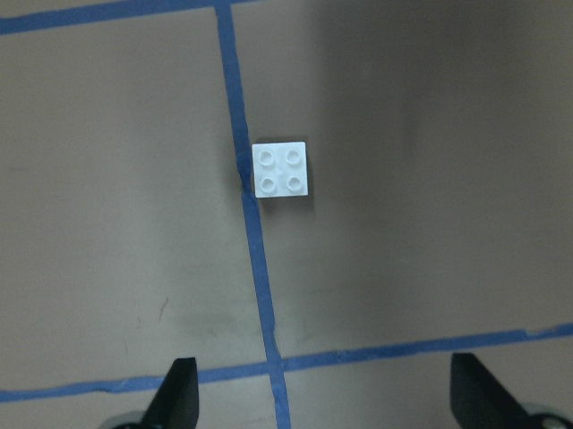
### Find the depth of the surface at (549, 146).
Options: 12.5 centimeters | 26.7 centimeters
26.7 centimeters

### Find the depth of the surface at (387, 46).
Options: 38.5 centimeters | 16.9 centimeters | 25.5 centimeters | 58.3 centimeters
25.5 centimeters

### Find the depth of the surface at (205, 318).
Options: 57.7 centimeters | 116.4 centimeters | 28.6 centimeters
28.6 centimeters

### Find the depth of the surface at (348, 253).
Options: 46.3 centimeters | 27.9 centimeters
27.9 centimeters

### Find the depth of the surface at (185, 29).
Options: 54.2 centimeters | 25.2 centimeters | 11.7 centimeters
25.2 centimeters

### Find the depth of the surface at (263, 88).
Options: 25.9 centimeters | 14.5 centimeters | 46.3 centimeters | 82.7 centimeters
25.9 centimeters

